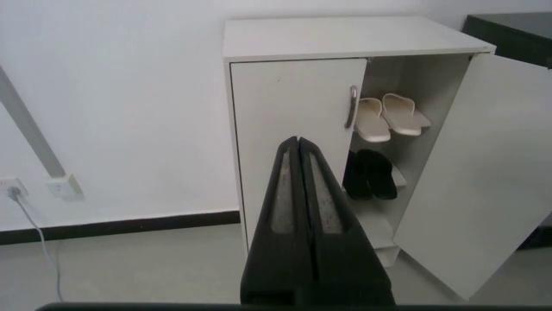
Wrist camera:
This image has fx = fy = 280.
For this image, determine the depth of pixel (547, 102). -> 21.5 inches
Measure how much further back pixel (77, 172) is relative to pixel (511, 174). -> 14.8 inches
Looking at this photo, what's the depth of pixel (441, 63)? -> 28.8 inches
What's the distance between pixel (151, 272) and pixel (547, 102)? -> 50.7 inches
